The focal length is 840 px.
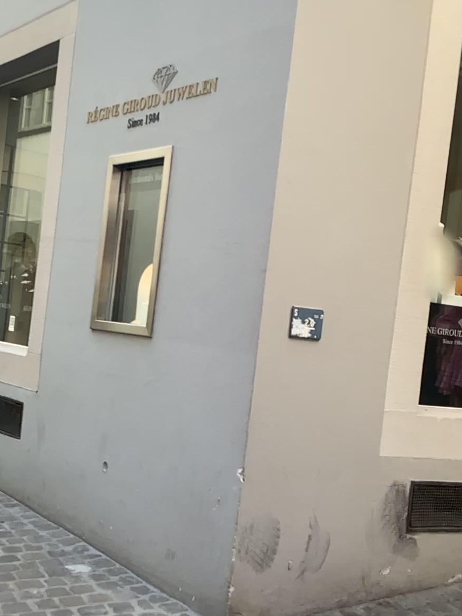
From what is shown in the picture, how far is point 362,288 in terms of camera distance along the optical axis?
329cm

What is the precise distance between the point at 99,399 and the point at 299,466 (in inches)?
45.8

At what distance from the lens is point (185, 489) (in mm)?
3323

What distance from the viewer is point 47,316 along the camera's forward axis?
172 inches

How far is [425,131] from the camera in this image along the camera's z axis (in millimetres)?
3428

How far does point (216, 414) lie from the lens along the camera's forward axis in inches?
127

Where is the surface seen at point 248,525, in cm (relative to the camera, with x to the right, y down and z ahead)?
(7, 81, 311)

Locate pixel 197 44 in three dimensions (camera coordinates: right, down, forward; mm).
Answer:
(-142, -1116, 3586)

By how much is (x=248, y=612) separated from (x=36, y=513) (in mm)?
1560

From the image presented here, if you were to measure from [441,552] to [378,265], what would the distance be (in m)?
1.28

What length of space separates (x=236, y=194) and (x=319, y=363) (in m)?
0.73

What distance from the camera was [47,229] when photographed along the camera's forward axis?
14.9ft

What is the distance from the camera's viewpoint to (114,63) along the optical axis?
13.7ft

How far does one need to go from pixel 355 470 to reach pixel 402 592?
1.93ft

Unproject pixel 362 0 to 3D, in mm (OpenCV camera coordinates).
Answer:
(508, -1181, 3258)

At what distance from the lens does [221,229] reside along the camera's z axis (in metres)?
3.32

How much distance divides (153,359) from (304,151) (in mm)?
1106

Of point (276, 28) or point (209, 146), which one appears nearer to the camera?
point (276, 28)

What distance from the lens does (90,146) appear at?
4275 millimetres
